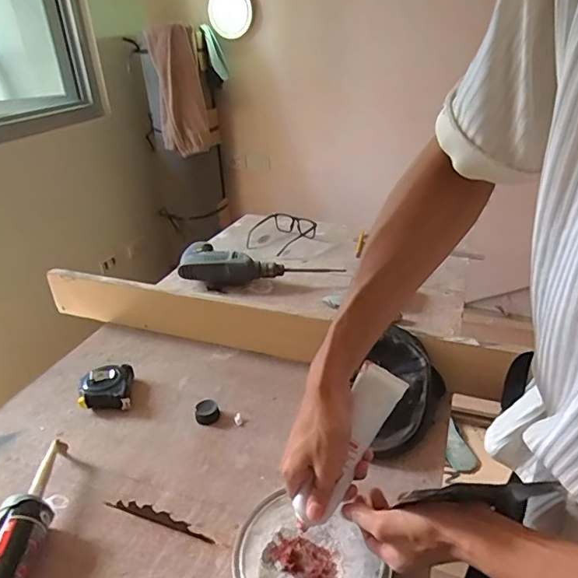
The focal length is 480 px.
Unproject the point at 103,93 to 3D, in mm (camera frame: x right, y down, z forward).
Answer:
(-782, -828, 2032)

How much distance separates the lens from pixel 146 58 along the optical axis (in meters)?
1.901

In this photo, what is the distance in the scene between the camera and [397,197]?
1.418 ft

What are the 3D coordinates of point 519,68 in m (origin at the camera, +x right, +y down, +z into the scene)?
(0.154, -0.147, 0.314)

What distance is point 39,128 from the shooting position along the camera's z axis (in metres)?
1.791

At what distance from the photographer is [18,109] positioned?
177.0 centimetres

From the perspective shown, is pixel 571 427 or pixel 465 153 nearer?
pixel 571 427

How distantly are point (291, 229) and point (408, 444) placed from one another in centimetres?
69.7

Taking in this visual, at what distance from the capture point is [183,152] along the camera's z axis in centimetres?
199.5

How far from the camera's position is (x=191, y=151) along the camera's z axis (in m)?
2.005

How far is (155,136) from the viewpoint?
6.877 ft

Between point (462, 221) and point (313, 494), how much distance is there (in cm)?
28.8

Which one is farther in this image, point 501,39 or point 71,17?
point 71,17

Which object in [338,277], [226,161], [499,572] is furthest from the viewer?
[226,161]

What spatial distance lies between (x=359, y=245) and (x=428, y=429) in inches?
21.87

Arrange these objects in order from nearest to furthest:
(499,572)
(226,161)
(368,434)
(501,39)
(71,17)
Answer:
(501,39), (499,572), (368,434), (71,17), (226,161)

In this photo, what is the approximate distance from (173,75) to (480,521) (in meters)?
1.792

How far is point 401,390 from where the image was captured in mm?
489

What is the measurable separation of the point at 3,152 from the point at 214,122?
783 mm

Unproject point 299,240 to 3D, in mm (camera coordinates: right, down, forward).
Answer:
(26, -112, 1104)

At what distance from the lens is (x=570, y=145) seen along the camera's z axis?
27.7 centimetres

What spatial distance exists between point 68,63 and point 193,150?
0.549m

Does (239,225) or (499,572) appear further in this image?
(239,225)
